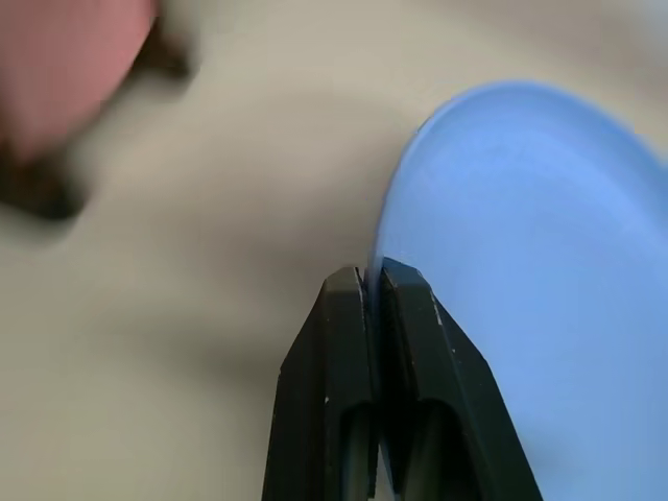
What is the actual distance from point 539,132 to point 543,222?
37 millimetres

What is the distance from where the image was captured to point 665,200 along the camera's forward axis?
176mm

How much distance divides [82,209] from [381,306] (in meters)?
0.133

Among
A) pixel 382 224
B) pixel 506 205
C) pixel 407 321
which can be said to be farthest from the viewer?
pixel 506 205

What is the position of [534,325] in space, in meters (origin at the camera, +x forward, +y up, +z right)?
(0.131, -0.024, 0.066)

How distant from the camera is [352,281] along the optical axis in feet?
0.264

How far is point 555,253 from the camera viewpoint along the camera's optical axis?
0.482 feet

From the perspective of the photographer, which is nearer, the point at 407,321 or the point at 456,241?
the point at 407,321

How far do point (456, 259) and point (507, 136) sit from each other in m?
0.056

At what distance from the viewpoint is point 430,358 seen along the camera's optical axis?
6.4cm

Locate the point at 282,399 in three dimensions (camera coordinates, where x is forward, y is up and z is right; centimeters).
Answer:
(6.2, -2.2, -0.7)

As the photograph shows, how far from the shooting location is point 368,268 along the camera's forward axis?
0.089m

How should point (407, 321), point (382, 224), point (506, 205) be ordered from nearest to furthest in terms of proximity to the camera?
point (407, 321) → point (382, 224) → point (506, 205)

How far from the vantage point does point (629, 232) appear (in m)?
0.169

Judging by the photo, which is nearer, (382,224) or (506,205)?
(382,224)

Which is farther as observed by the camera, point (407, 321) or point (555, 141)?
point (555, 141)

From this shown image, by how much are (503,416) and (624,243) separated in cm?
14.5

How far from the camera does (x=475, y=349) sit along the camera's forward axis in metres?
0.068

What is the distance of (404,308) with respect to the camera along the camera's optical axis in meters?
0.072

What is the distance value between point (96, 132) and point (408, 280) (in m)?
0.163

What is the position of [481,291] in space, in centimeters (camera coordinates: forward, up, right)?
(12.7, -1.3, 4.8)

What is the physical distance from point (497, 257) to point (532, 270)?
15 millimetres

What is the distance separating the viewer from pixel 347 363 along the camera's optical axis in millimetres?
63
